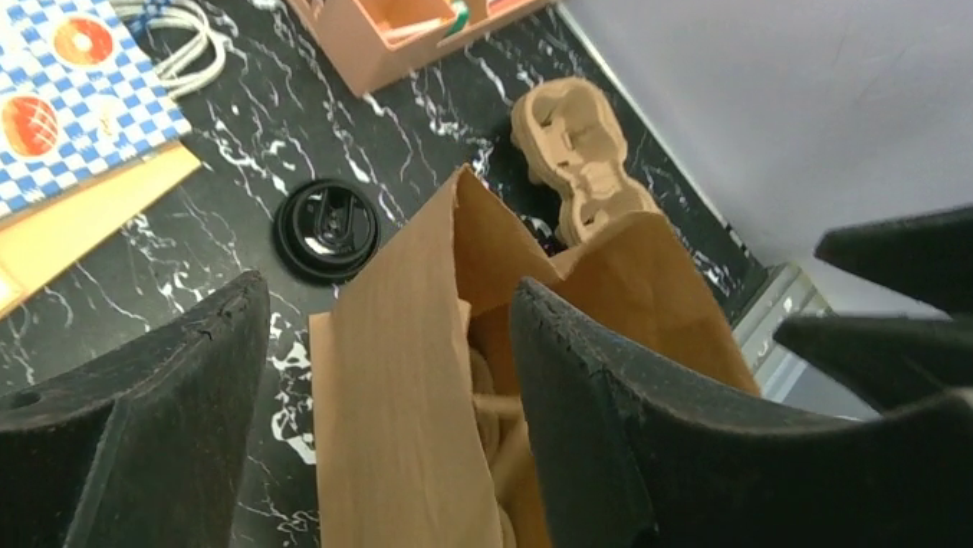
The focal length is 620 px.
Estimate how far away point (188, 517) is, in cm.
9.4
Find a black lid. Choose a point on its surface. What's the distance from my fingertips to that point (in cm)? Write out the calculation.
Where the fingertips would meet: at (387, 283), depth ≈ 14.9 cm
Black lid: at (325, 223), depth ≈ 51.5 cm
Forward = object depth - fingertip depth = 51.5 - 14.9 = 36.6 cm
Right of the fingertips ≈ -5.7 cm
Down from the fingertips ≈ -0.6 cm
Straight-line distance = √(forward² + right² + down²) = √(36.6² + (-5.7)² + (-0.6)²) = 37.0 cm
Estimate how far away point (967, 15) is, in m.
0.502
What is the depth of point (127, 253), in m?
0.473
